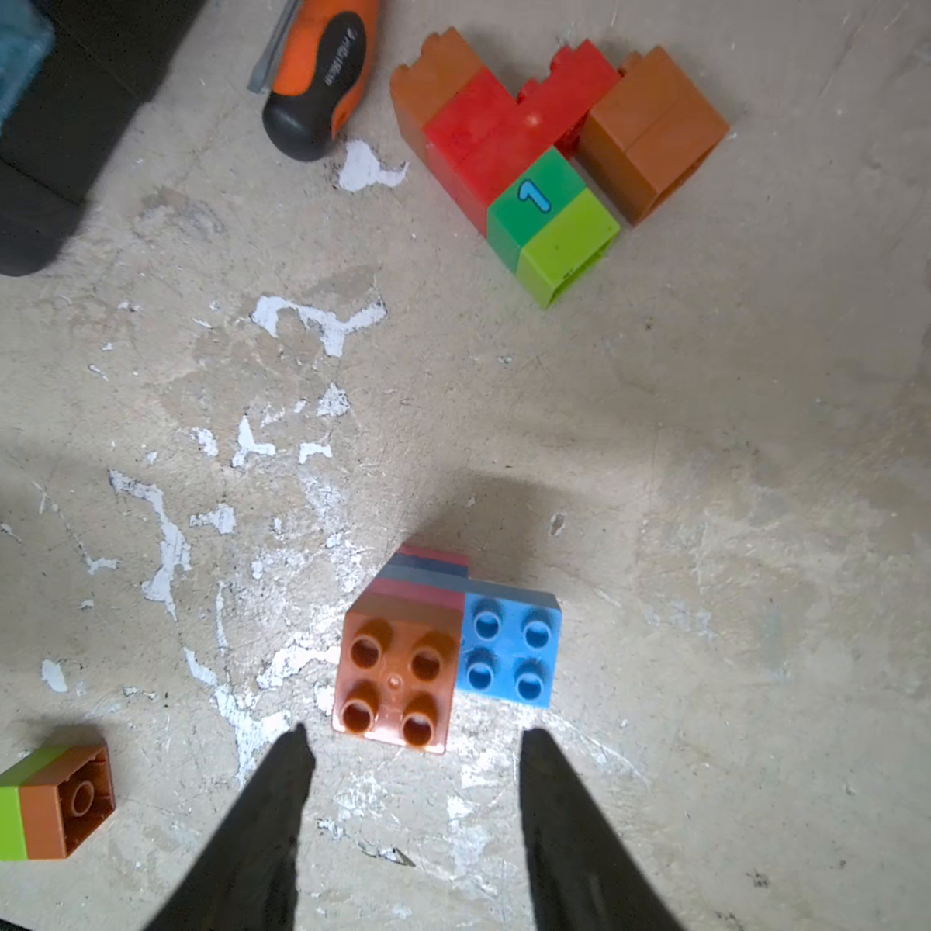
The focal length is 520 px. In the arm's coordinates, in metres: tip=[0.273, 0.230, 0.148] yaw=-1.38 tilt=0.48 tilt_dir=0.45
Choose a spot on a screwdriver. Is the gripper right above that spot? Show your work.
Screwdriver: pixel (321, 46)
Where the gripper would land: (432, 674)
Offset right in the picture ≈ -0.050 m
Offset up in the picture ≈ 0.200 m
Picture right, in the arm's axes = (cos(yaw), sin(yaw)) = (cos(-1.38), sin(-1.38)) = (0.190, -0.982)
Picture up, in the arm's axes = (-sin(yaw), cos(yaw)) = (0.982, 0.190)
Move = offset right × picture right + offset up × picture up = -0.050 × (0.190, -0.982) + 0.200 × (0.982, 0.190) = (0.187, 0.087) m
New position = tip + move = (0.273, 0.230) + (0.187, 0.087) = (0.460, 0.317) m
Distance to move = √(0.187² + 0.087²) = 0.206 m
Lined up (within 0.02 m)? 0.206 ≥ 0.02, so no
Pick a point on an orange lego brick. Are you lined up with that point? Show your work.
Orange lego brick: pixel (399, 645)
Where the gripper would land: (432, 674)
Offset right in the picture ≈ -0.010 m
Offset up in the picture ≈ 0.006 m
Picture right, in the arm's axes = (cos(yaw), sin(yaw)) = (cos(-1.38), sin(-1.38)) = (0.190, -0.982)
Picture up, in the arm's axes = (-sin(yaw), cos(yaw)) = (0.982, 0.190)
Move = offset right × picture right + offset up × picture up = -0.010 × (0.190, -0.982) + 0.006 × (0.982, 0.190) = (0.004, 0.011) m
New position = tip + move = (0.273, 0.230) + (0.004, 0.011) = (0.277, 0.241) m
Distance to move = √(0.004² + 0.011²) = 0.012 m
Lined up (within 0.02 m)? 0.012 < 0.02, so yes
